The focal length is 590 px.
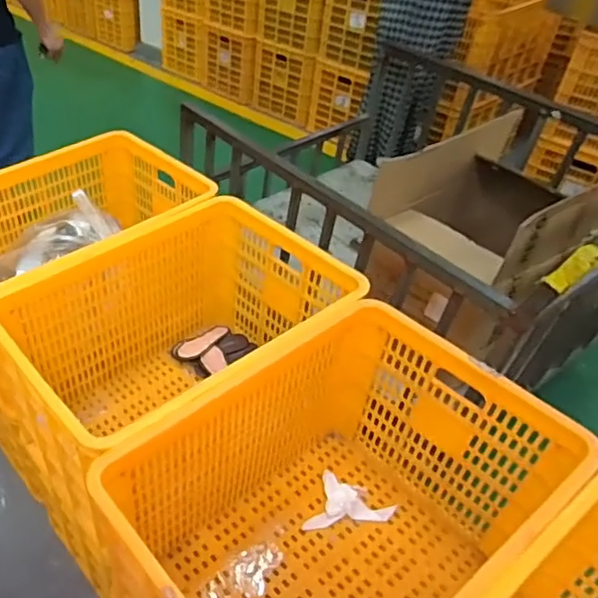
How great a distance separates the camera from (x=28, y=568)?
131.6 centimetres

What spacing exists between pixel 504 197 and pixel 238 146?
30.00 inches

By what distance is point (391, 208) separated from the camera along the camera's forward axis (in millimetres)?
1588

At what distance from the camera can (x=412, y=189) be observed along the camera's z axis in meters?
1.60

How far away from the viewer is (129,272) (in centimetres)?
123.0

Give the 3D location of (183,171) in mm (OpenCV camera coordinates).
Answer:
(-285, -298, 1379)

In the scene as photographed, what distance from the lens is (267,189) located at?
2.19m

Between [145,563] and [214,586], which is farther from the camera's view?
[214,586]

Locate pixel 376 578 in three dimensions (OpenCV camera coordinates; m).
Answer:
(0.122, 0.504, 1.095)

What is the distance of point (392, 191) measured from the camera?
5.154 feet

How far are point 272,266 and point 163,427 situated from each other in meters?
0.56

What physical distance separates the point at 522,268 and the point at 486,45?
1510mm

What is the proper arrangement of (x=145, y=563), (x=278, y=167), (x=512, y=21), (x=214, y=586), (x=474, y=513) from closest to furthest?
(x=145, y=563) < (x=214, y=586) < (x=474, y=513) < (x=278, y=167) < (x=512, y=21)

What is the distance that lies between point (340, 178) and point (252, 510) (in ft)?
5.20

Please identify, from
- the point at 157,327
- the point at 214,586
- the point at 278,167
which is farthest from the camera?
the point at 278,167

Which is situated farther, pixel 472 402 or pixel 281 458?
pixel 281 458

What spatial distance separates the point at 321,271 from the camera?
1.18m

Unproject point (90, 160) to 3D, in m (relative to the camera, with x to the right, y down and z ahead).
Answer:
(-0.557, -0.365, 1.485)

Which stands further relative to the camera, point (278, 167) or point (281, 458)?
point (278, 167)

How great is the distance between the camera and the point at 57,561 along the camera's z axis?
4.406 ft

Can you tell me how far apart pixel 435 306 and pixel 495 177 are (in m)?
0.52

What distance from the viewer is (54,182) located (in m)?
1.43

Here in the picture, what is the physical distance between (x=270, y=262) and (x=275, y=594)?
0.65m
